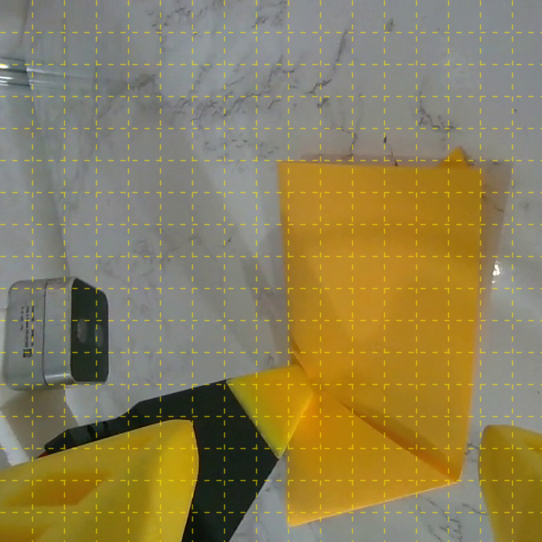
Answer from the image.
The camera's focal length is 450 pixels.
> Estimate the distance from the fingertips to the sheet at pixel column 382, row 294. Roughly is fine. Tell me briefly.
Around 74 millimeters to the sheet at pixel column 382, row 294.
